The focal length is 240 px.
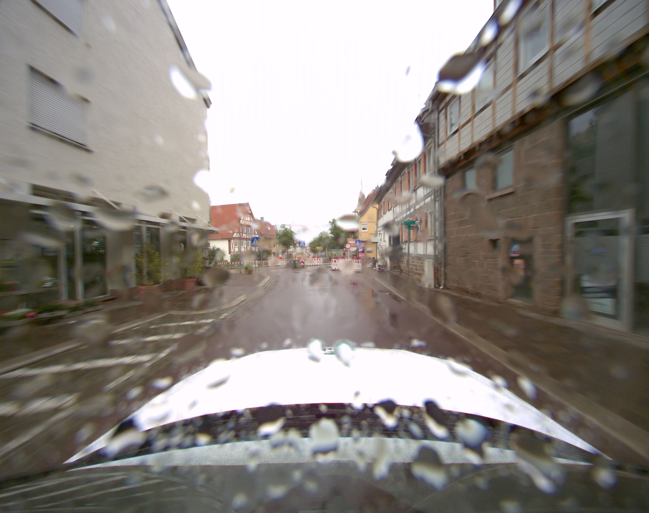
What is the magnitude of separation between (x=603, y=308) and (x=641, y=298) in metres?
0.69

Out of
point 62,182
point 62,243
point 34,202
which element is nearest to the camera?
point 34,202

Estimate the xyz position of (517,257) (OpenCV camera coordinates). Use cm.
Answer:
(514, 8, 662)

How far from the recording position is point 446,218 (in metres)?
9.74

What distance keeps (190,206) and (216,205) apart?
41.6 meters

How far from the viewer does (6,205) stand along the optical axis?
16.2ft

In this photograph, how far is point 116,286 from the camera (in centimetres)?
770

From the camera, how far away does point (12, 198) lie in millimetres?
4298

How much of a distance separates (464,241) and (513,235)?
2165 mm

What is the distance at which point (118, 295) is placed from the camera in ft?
25.0

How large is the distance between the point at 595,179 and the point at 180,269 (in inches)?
656

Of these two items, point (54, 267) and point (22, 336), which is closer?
point (22, 336)

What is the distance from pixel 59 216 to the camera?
20.5 ft

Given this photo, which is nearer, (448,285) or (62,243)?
(62,243)

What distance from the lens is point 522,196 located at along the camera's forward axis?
609cm

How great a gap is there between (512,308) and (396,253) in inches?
552

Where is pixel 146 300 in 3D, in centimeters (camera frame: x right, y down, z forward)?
(-579, 141, 771)

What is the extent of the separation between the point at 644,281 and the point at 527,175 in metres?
3.11

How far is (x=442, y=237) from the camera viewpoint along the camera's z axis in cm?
980

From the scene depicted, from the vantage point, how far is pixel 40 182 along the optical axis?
18.0 feet

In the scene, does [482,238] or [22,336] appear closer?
[22,336]

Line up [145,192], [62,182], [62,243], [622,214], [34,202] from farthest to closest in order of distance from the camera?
[145,192]
[62,243]
[62,182]
[34,202]
[622,214]

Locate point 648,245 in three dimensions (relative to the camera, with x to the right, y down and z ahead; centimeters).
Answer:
(514, -15, 391)
